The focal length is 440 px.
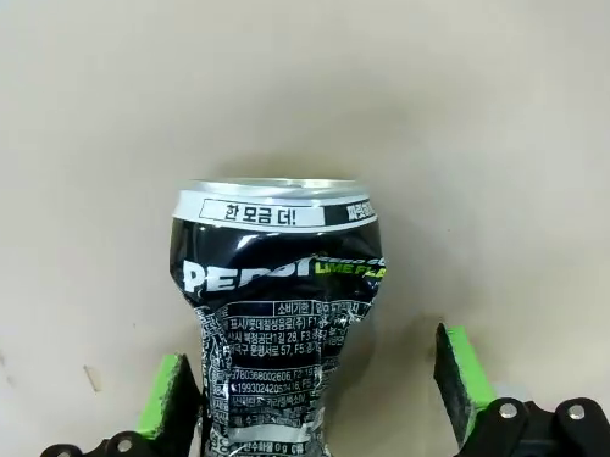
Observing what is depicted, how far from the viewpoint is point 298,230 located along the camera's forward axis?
0.334ft

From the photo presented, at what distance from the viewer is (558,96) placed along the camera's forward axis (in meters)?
0.13

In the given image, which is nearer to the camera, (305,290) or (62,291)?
(305,290)

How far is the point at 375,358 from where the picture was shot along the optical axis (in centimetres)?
15.4

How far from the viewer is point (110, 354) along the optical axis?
0.540ft

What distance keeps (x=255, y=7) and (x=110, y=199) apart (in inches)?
3.46

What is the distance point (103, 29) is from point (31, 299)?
11.7 cm

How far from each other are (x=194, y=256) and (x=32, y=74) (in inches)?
4.80

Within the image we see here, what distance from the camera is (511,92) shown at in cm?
13.6

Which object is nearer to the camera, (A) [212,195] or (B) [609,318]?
(A) [212,195]

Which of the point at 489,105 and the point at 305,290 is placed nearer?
the point at 305,290

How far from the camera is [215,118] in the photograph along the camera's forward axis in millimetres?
148

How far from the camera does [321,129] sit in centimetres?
14.5

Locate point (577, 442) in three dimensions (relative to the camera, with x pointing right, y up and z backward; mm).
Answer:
(63, -49, -79)

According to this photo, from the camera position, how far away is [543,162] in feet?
0.45

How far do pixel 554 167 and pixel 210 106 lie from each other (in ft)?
0.40

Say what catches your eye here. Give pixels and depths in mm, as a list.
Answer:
- crushed black can [273, 338]: 111 mm

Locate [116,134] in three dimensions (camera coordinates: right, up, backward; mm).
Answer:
(-70, 35, -152)
